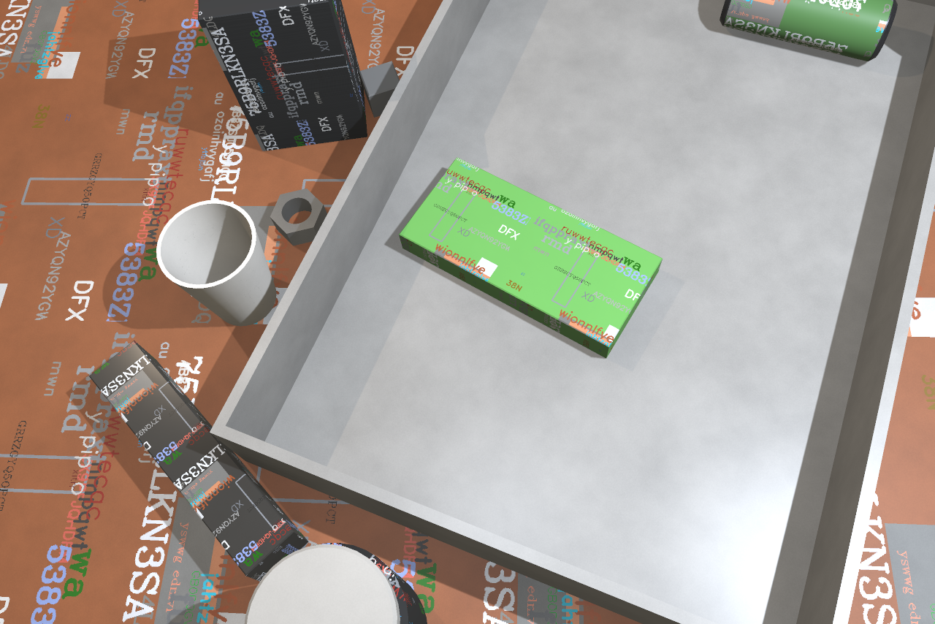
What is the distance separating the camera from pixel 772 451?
57.5 centimetres

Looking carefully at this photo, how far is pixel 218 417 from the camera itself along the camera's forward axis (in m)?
0.536

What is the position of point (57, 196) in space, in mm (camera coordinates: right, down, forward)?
(-357, -100, 710)

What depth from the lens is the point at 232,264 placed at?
0.651 metres

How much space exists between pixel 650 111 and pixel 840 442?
0.313m

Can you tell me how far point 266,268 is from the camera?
0.615 meters

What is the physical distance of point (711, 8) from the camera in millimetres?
746

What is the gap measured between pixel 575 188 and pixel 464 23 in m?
0.183

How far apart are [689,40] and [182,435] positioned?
542mm

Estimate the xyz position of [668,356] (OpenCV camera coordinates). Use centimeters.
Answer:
(15.0, 3.4, 60.9)

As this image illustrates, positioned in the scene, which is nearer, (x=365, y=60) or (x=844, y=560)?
(x=844, y=560)

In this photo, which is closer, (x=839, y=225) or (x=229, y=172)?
(x=839, y=225)

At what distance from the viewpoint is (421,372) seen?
617 mm

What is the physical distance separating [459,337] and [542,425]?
0.094m

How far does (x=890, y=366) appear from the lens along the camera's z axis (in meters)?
0.521

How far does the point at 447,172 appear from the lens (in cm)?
66.2

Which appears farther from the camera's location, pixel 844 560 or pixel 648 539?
pixel 648 539

